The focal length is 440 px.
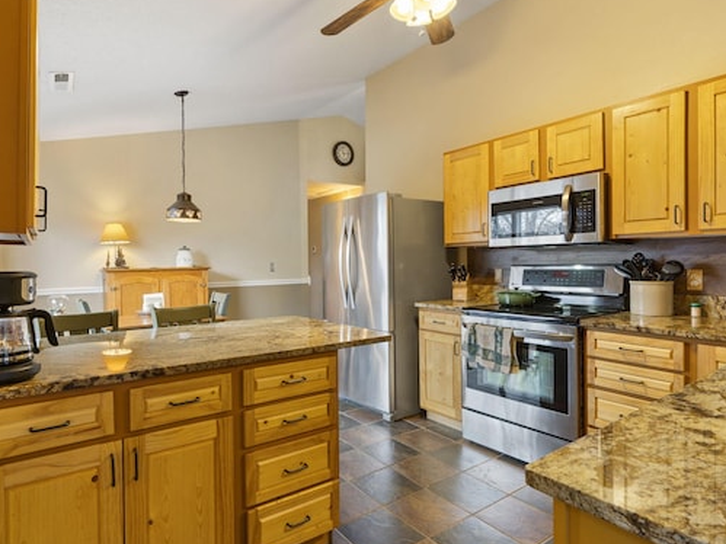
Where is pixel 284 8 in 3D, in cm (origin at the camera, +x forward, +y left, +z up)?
(302, 56, 184)

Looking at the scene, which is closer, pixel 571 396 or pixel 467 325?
pixel 571 396

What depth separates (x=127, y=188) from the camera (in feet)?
18.2

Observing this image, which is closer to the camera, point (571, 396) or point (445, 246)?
point (571, 396)

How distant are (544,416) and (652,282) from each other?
3.21ft

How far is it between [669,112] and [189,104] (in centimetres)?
432

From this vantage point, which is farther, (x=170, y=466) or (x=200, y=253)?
(x=200, y=253)

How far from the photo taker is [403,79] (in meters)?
4.50

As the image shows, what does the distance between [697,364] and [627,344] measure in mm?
289

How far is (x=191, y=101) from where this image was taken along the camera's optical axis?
465 centimetres

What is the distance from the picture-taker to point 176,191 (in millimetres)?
5824

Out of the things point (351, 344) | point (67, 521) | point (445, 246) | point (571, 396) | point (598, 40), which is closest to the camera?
point (67, 521)

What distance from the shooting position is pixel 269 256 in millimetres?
6356

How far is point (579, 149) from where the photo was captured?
285 centimetres

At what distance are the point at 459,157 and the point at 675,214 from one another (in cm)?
154

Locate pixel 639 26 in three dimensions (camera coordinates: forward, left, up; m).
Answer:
(2.90, -1.70, 1.53)

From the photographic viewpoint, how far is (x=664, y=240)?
2.82m

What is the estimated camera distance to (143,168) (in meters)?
5.64

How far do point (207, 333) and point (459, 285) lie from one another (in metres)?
2.22

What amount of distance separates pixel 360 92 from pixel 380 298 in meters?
3.05

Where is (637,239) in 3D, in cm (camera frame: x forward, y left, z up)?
(287, -167, 20)

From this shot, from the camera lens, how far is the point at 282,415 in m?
1.74

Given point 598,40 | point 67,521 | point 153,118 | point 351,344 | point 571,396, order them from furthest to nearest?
point 153,118 > point 598,40 > point 571,396 > point 351,344 > point 67,521
